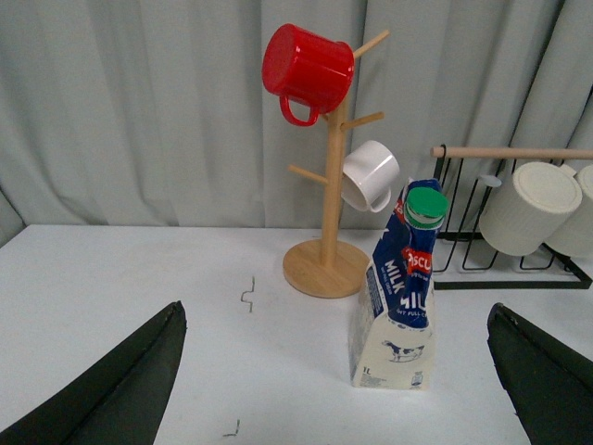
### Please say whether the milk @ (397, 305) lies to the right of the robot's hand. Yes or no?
Yes

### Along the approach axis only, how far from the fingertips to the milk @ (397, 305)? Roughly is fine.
0.15 metres

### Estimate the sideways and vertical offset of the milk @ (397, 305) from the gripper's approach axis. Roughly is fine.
0.07 metres right, 0.13 metres down

